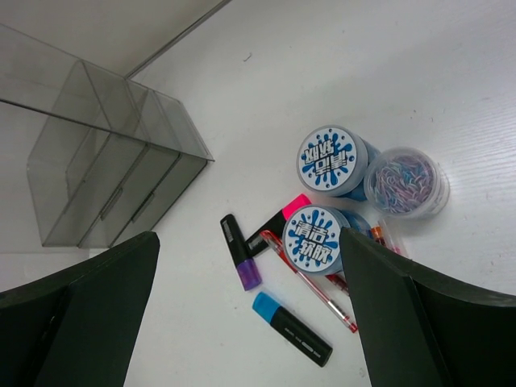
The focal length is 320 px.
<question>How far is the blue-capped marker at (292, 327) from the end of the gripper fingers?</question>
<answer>About 24.1 cm straight-line.</answer>
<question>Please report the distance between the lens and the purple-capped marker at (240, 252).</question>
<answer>41.4 cm, roughly.</answer>
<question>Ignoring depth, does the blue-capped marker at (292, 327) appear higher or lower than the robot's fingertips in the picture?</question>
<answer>The blue-capped marker at (292, 327) is lower in the picture.</answer>
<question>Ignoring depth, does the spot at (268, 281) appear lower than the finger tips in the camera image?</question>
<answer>Yes.</answer>
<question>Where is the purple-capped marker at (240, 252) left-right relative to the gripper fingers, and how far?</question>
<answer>Estimate: 1.9 cm left.</answer>
